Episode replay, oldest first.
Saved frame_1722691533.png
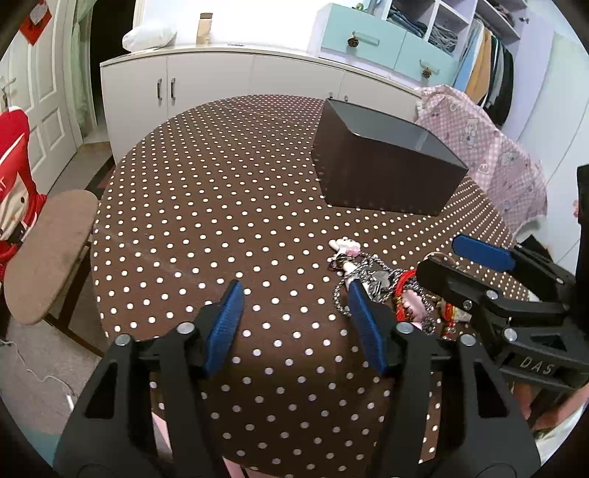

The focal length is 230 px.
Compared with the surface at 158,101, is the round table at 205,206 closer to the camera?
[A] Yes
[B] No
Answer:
A
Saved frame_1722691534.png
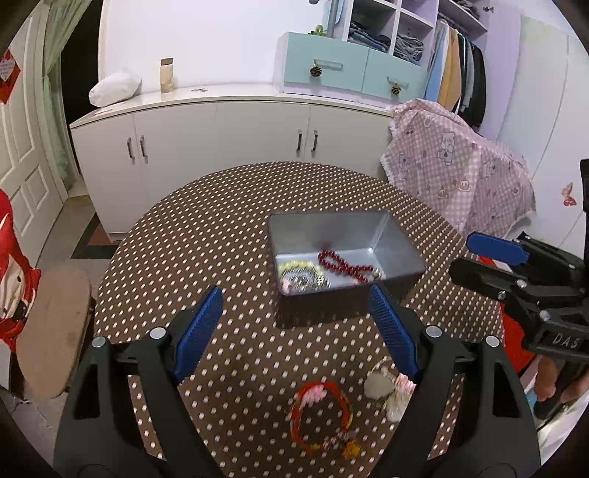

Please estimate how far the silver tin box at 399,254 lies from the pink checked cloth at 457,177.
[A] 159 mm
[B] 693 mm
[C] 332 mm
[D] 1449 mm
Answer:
B
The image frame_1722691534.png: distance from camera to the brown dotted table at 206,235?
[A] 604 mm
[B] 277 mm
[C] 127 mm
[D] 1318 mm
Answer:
B
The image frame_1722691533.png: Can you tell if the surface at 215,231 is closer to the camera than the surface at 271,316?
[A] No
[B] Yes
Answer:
A
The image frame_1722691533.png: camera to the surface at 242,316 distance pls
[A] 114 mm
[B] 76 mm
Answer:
A
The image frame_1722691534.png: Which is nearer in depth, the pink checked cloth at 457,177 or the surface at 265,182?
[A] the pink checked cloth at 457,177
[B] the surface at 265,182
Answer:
B
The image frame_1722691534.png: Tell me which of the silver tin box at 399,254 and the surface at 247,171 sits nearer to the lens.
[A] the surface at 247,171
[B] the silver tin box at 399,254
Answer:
B
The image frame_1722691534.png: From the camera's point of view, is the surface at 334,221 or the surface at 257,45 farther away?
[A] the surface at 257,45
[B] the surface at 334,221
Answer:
A
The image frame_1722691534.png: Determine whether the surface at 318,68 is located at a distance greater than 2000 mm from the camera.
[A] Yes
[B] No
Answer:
B
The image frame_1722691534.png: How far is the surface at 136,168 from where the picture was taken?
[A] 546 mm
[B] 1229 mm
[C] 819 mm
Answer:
C
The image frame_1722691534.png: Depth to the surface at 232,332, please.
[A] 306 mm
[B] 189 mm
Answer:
B
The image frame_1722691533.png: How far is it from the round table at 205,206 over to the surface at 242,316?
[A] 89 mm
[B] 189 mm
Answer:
A
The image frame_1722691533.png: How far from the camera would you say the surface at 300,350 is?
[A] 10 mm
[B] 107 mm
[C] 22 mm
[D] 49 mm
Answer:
B
